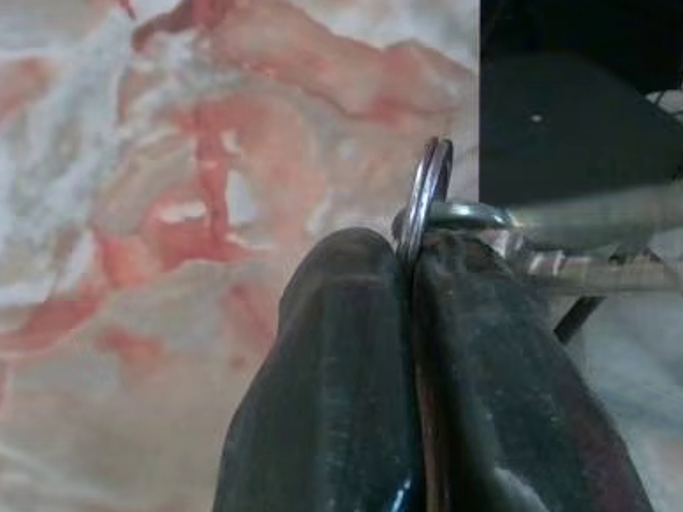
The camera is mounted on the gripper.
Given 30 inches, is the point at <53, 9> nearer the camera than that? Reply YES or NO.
YES.
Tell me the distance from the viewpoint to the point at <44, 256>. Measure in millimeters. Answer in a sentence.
The point at <44, 256> lies at roughly 361 millimeters from the camera.
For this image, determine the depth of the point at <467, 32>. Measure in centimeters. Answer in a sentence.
The point at <467, 32> is at a depth of 40.2 centimeters.
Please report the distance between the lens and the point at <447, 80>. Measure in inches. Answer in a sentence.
The point at <447, 80> is at a depth of 16.3 inches.
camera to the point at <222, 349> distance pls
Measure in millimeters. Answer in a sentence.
Relative to the camera, the point at <222, 349> sits at a depth of 445 millimeters.
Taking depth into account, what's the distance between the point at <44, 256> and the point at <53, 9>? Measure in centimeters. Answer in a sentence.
A straight line from the point at <44, 256> to the point at <53, 9> would be 12.3 centimeters long.
